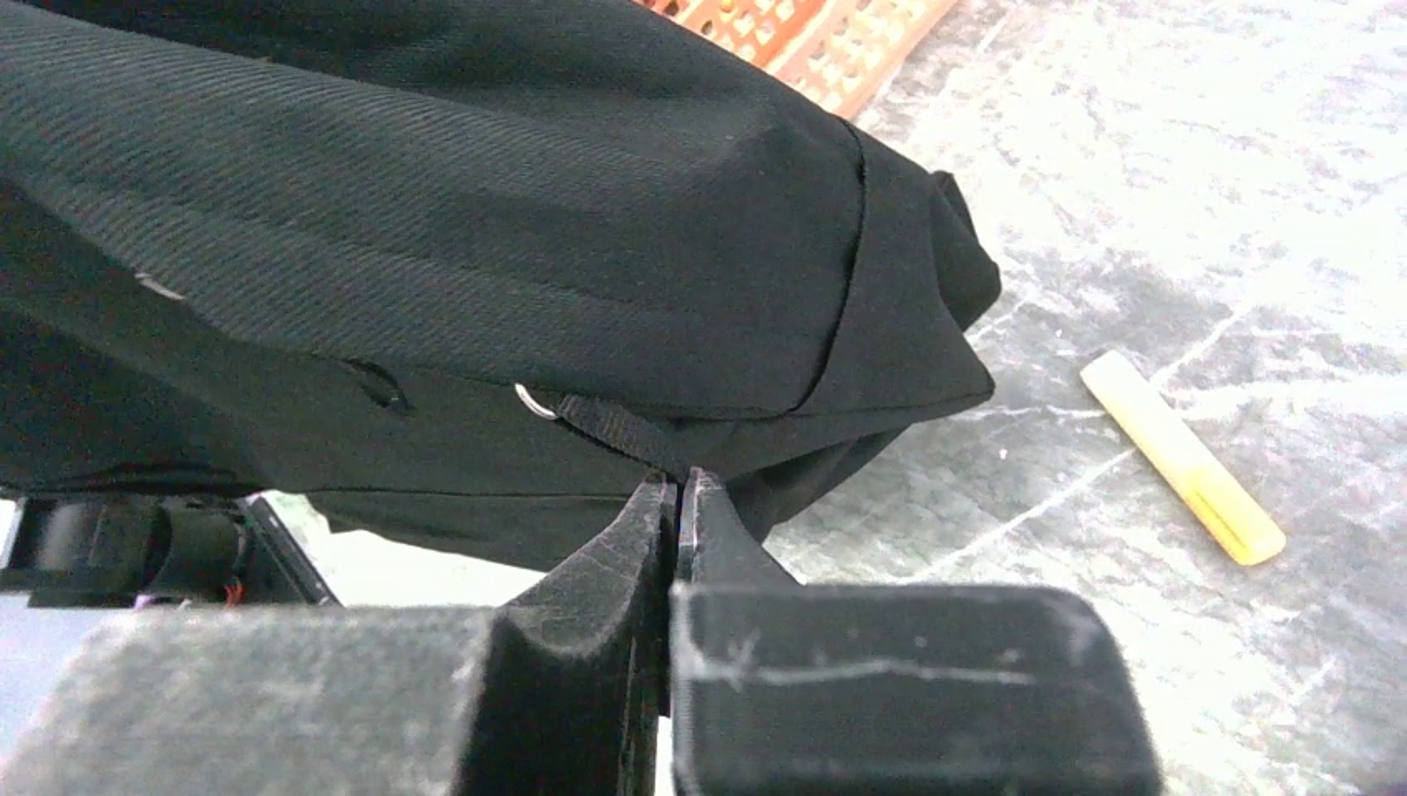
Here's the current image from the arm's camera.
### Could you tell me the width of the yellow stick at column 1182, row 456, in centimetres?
2.5 centimetres

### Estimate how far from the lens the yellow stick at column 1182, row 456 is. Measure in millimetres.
350 millimetres

